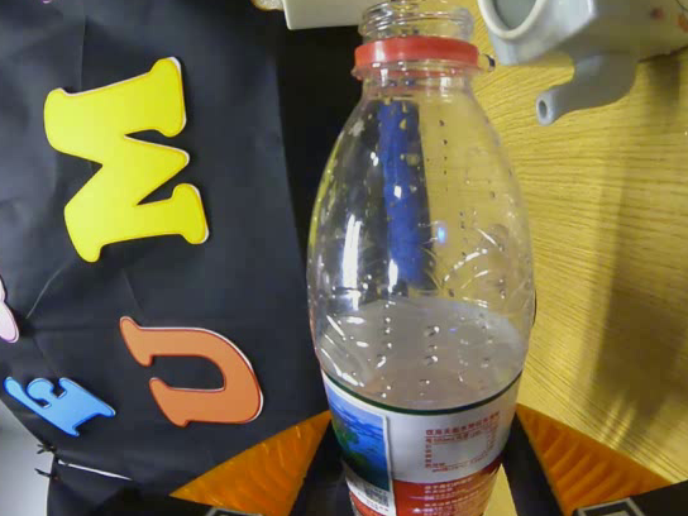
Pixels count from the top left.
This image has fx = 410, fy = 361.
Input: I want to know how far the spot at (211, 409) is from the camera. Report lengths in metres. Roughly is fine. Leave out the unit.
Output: 0.74
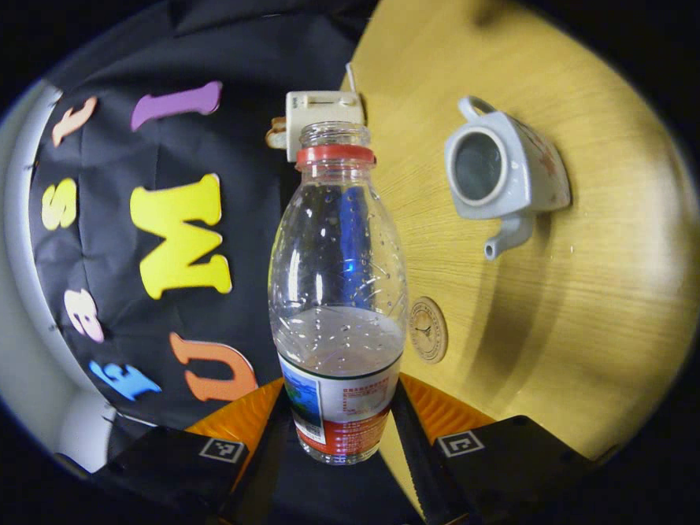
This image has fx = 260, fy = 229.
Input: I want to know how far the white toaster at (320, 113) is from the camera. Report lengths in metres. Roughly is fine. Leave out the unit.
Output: 0.36
